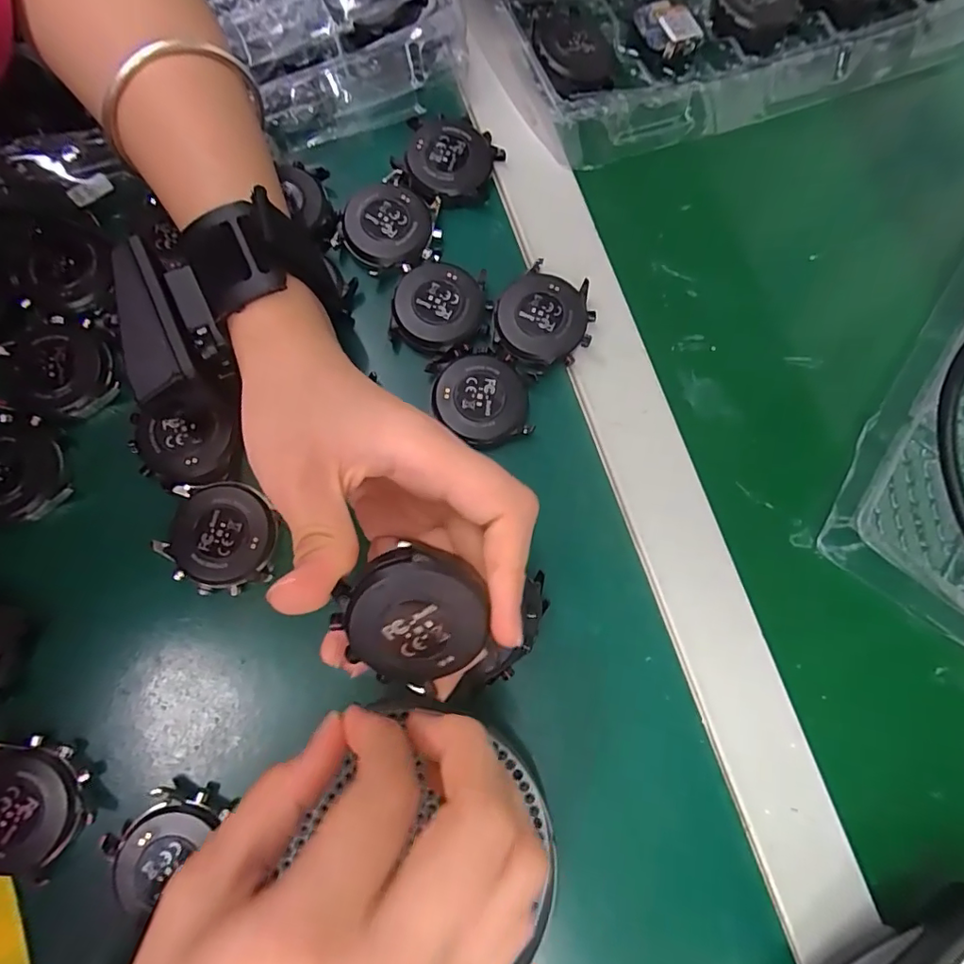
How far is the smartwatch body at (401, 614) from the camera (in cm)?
16.5
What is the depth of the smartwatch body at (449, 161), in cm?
27.1
